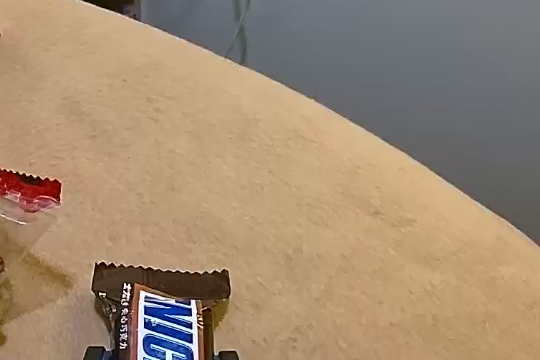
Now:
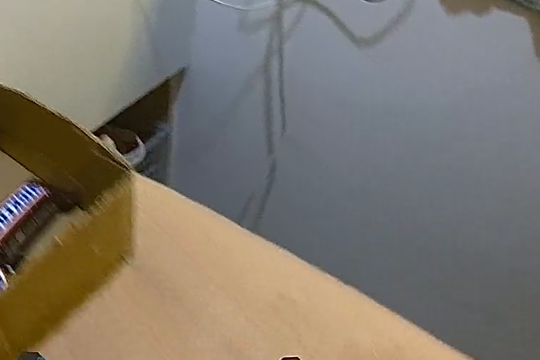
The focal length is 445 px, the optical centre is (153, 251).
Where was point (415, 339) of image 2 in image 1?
[348, 121]
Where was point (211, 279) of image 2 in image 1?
[76, 48]
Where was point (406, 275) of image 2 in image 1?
hidden
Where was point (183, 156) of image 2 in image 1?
hidden
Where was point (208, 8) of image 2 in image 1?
out of view
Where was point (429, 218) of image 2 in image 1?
[414, 97]
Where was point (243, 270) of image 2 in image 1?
[118, 40]
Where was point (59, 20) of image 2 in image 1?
out of view
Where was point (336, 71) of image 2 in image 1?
out of view
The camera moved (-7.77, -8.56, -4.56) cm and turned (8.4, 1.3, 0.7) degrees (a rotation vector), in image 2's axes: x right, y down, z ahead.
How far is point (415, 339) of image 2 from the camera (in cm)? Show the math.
Same point in image 1: (348, 121)
Lens distortion: too large to triangulate
Depth by eye ≈ 23.2 cm
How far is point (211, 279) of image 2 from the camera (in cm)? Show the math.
Same point in image 1: (76, 48)
Lens distortion: too large to triangulate
Depth by eye ≈ 25.8 cm
